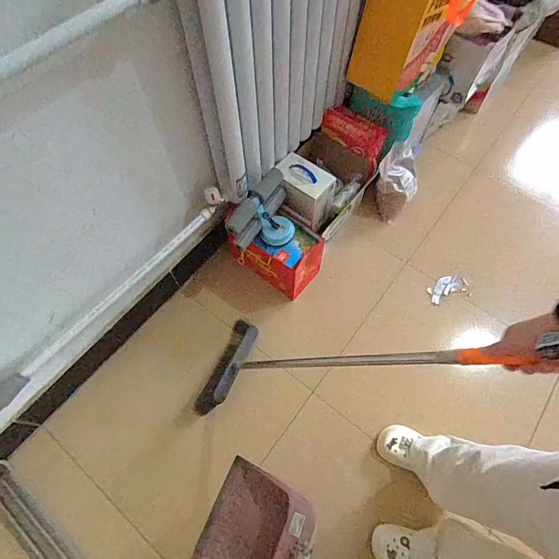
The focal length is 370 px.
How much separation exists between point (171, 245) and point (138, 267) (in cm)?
11.3

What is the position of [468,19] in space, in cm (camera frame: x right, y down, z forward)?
(62.0, -85.5, 120.6)

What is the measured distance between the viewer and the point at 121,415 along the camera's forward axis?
1.144m

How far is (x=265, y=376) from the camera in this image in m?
1.179

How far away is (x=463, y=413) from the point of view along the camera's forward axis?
3.762 ft

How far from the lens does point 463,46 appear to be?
4.230 feet

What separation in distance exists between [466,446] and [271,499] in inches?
20.25

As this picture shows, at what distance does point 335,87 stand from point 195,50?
598 mm

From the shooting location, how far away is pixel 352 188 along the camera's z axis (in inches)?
52.70

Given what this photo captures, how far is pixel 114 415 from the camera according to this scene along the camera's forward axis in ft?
3.732

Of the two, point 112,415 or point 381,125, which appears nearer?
point 112,415

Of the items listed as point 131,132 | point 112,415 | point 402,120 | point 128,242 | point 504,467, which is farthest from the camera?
point 402,120

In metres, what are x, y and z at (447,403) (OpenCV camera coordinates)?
(0.533, 0.394, 1.166)

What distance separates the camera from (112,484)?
1.057 meters

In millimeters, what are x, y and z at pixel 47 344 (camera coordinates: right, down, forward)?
(-606, 168, 959)

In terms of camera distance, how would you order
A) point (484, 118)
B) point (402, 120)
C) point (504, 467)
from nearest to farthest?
point (504, 467) < point (402, 120) < point (484, 118)

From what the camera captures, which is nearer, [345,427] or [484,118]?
[345,427]

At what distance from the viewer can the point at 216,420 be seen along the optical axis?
1095mm

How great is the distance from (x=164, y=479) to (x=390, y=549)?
0.636 meters

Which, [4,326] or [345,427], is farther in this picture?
[345,427]

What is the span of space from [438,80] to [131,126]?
44.26 inches

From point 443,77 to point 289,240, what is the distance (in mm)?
865

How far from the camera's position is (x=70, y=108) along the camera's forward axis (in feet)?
2.468
